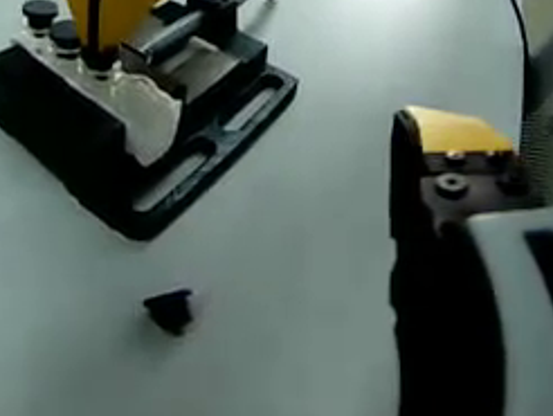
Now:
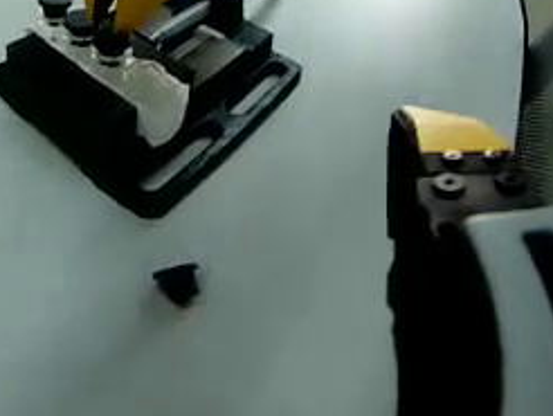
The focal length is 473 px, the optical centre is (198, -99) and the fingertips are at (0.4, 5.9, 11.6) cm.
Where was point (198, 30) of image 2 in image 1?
[190, 42]
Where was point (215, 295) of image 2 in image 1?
[209, 321]
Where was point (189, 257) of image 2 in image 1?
[182, 283]
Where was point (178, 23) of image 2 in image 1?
[169, 34]
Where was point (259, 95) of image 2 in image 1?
[254, 110]
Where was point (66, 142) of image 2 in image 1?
[52, 161]
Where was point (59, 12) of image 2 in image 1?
[44, 22]
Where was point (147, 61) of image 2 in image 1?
[136, 76]
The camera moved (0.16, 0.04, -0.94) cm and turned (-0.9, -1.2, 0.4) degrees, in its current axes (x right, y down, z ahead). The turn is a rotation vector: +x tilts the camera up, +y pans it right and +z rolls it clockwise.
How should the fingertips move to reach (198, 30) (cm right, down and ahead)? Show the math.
In image 1: (190, 42)
Lens distortion: small
Without the rotation = (190, 42) rotated by (0.9, 1.2, -0.4) degrees = (201, 34)
Parallax in y = 34 - 30 = 4 px, too small to triangulate
Depth ~ 29.4 cm
Right of the camera ~ 0.0 cm
Down from the camera ~ 8.2 cm
Offset = (right, down, depth) - fingertips = (0.0, 8.2, 29.4) - (0.4, 5.9, 11.6) = (-0.4, 2.3, 17.8) cm
Between the fingers? no
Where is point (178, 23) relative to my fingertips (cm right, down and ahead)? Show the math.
In image 1: (169, 34)
Lens distortion: small
Without the rotation = (169, 34) rotated by (0.9, 1.2, -0.4) degrees = (180, 26)
Parallax in y = 26 - 23 = 3 px, too small to triangulate
Depth ~ 27.8 cm
Right of the camera = (x - centre x) * depth / focal length = (178 - 198) * 27.8 / 473 = -1.2 cm
Down from the camera = (y - centre y) * depth / focal length = (23 - (-99)) * 27.8 / 473 = 7.2 cm
Offset = (right, down, depth) - fingertips = (-1.2, 7.2, 27.8) - (0.4, 5.9, 11.6) = (-1.6, 1.3, 16.2) cm
Between the fingers? no
